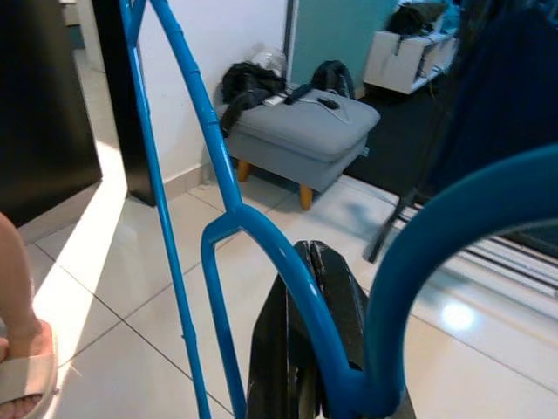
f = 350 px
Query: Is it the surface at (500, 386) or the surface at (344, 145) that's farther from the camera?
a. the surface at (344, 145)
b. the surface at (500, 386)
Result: a
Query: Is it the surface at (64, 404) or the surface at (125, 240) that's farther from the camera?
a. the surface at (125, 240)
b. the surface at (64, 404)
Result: a
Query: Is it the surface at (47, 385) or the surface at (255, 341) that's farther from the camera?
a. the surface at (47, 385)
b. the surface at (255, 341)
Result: a
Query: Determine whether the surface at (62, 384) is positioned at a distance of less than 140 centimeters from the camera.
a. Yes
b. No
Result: a
